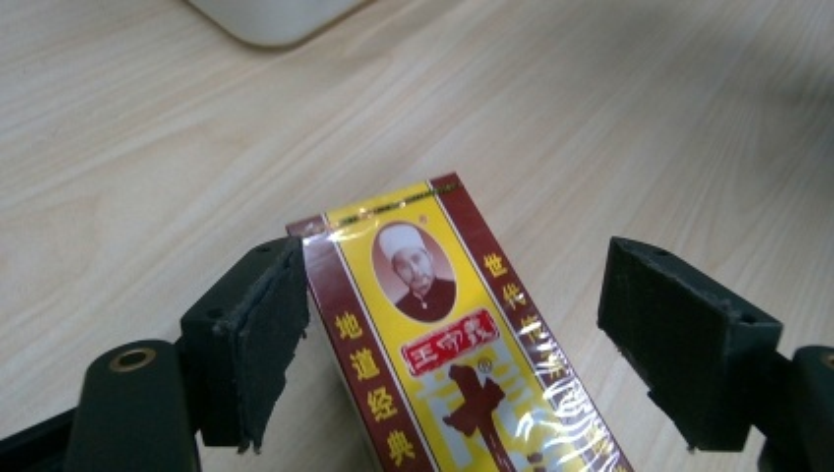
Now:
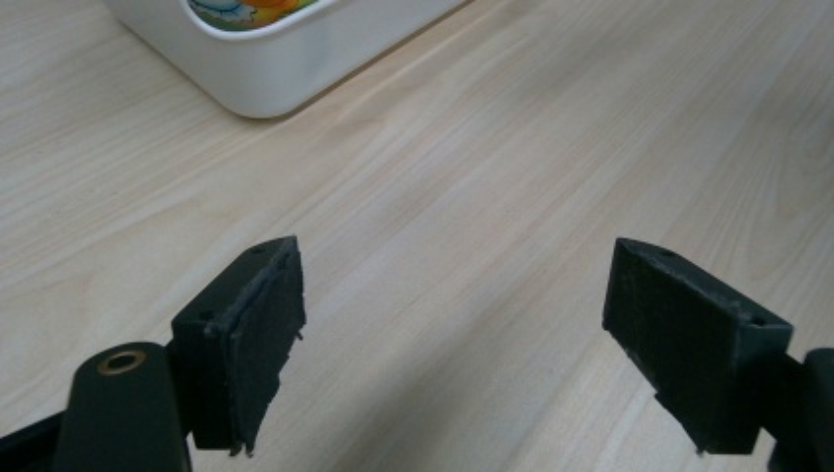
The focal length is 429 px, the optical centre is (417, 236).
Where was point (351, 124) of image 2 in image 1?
[359, 58]
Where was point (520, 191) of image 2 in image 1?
[528, 127]
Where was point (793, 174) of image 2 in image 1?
[773, 120]
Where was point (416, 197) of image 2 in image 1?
[429, 130]
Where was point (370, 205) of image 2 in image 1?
[385, 136]
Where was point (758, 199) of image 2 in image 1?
[743, 142]
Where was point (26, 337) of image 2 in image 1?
[34, 257]
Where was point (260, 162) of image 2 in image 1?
[269, 90]
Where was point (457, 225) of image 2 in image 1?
[471, 157]
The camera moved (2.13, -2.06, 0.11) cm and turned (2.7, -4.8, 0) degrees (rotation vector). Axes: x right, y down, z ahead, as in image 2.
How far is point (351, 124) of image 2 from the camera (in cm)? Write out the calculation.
In image 1: (359, 58)
Lens distortion: small
With the camera's turn undone = (359, 58) rotated by (-2.7, 4.8, 0) degrees = (396, 83)
Shift in x = 396 - 351 = 45 px
Pixels from centre = 396 - 417 = -21 px
Depth = (focal length · move right - pixels from centre · move ahead) / shift = (429 · 2.13 - (-21) · 0.11) / 45 = (913.77 - (-2.31)) / 45 = 916.08 / 45 = 20.4 cm
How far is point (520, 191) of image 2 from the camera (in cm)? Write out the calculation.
In image 1: (528, 127)
Lens distortion: small
With the camera's turn undone = (528, 127) rotated by (-2.7, 4.8, 0) degrees = (566, 146)
Shift in x = 566 - 520 = 46 px
Pixels from centre = 566 - 417 = 149 px
Depth = (focal length · move right - pixels from centre · move ahead) / shift = (429 · 2.13 - 149 · 0.11) / 46 = (913.77 - 16.39) / 46 = 897.38 / 46 = 19.5 cm
